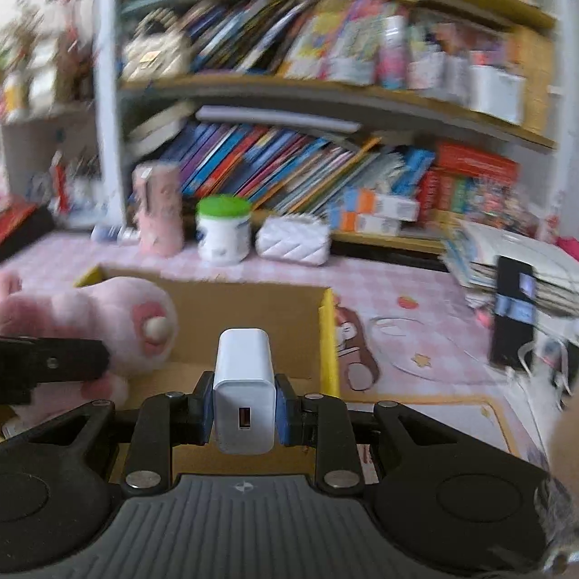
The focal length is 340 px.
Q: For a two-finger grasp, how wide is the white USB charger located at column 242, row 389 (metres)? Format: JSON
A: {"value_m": 0.022}
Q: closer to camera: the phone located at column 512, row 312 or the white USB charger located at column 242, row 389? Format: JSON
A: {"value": "white USB charger"}
